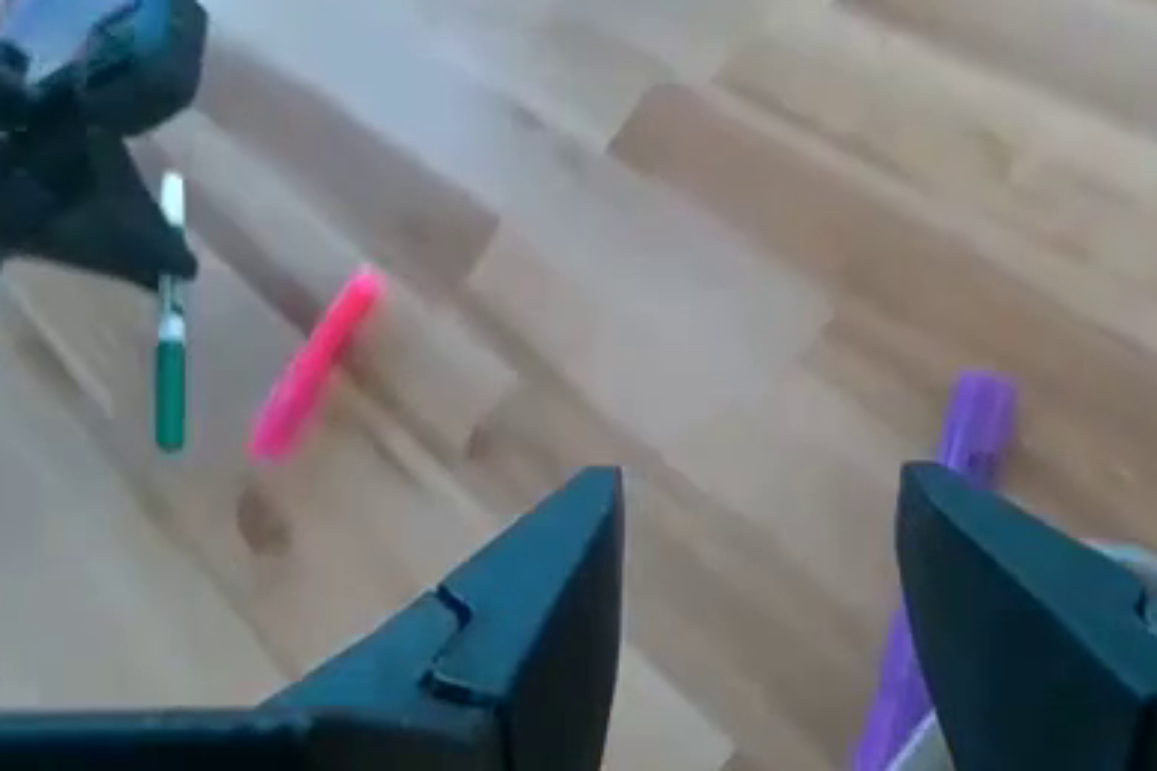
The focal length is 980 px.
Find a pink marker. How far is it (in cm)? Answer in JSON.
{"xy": [291, 404], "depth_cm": 38.7}
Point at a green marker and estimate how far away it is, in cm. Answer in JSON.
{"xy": [171, 324], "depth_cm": 40.1}
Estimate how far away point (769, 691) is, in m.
0.29
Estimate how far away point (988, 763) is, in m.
0.08
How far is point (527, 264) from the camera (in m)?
0.37
